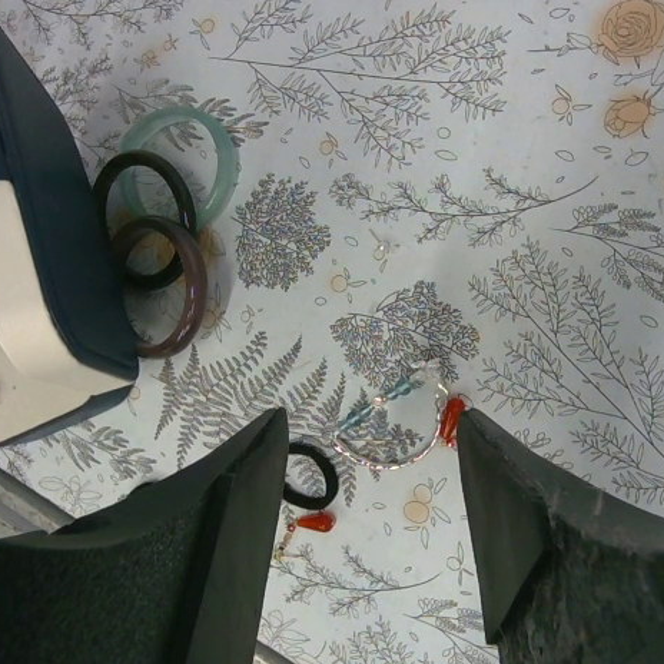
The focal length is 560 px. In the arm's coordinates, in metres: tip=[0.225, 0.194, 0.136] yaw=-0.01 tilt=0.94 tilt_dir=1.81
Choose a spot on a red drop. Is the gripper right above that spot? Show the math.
Red drop: at (321, 521)
Going straight down, the gripper lands at: (460, 394)
Error right in the image: about -0.071 m
Error up in the image: about -0.067 m
Image right, in the arm's axes = (cos(yaw), sin(yaw)) = (cos(-0.01), sin(-0.01)) = (1.000, -0.010)
Image up, in the arm's axes = (-sin(yaw), cos(yaw)) = (0.010, 1.000)
Move = error right * image right + error up * image up = -0.071 * (1.000, -0.010) + (-0.067) * (0.010, 1.000) = (-0.072, -0.066) m
Target = tip + move = (0.225, 0.194) + (-0.072, -0.066) = (0.153, 0.128) m
Length of the move = sqrt((-0.072)^2 + (-0.066)^2) = 0.098 m
Lined up (within 0.02 m)? 0.098 >= 0.02, so no
